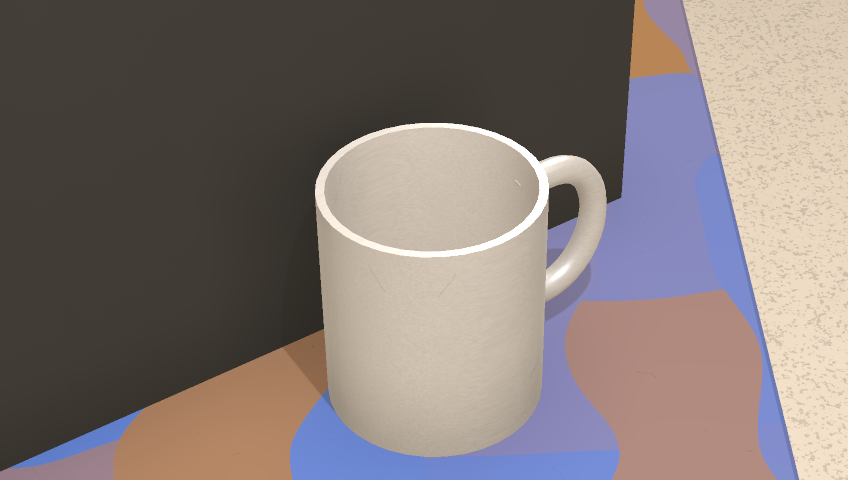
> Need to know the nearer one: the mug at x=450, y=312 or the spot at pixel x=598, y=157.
The mug at x=450, y=312
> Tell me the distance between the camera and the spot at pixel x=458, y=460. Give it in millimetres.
556 millimetres
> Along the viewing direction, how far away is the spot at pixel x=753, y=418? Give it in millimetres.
571 millimetres
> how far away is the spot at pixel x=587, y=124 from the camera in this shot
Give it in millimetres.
642 millimetres
